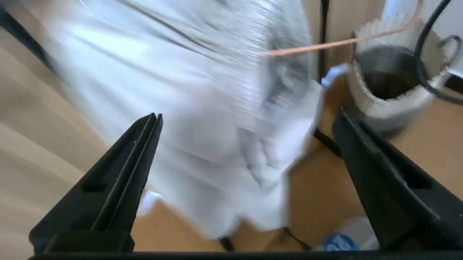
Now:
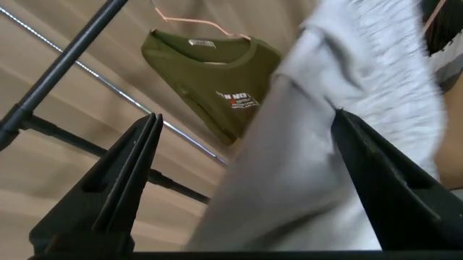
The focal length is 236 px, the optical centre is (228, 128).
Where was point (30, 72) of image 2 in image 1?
out of view
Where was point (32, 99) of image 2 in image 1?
out of view
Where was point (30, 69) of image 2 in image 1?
out of view
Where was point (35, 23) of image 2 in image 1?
out of view
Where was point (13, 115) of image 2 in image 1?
out of view
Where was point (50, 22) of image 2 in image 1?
out of view
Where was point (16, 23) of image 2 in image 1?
out of view
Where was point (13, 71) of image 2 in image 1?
out of view
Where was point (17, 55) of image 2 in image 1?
out of view
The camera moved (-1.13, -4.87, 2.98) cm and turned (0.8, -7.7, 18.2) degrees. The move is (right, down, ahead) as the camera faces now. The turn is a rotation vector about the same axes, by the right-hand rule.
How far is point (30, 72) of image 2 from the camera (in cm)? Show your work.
Same point in image 1: out of view, so can't triangulate
Depth ~ 48.6 cm
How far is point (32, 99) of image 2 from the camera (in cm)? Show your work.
Same point in image 1: out of view, so can't triangulate
Depth ~ 37.7 cm
